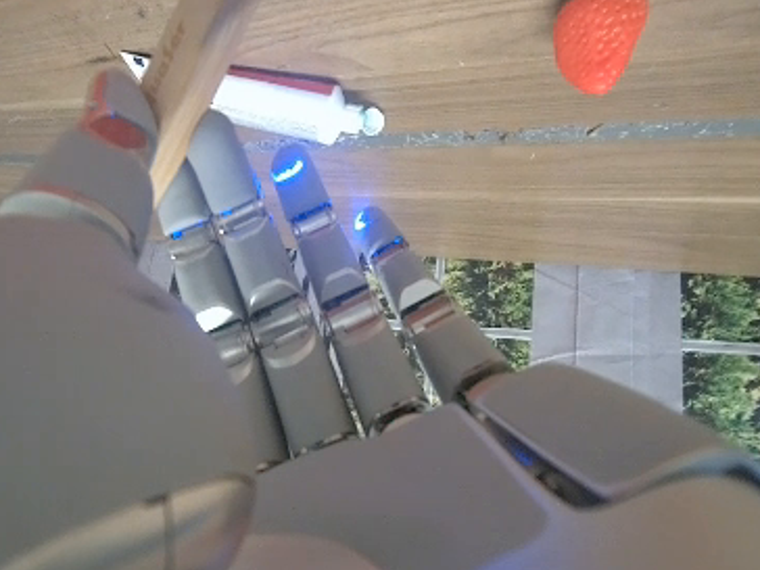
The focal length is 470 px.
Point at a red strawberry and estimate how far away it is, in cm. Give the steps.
Pixel: (604, 13)
Opposite edges: (557, 15), (634, 48)
Size in the image = √((634 - 557)² + (48 - 15)²) = 84 px
Actual size ≈ 3.8 cm
Depth = focal length × actual size / size in the image = 470 × 3.8 / 84 = 21.3 cm
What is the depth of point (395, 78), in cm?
32.0
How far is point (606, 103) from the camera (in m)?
0.30
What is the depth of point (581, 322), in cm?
55.2
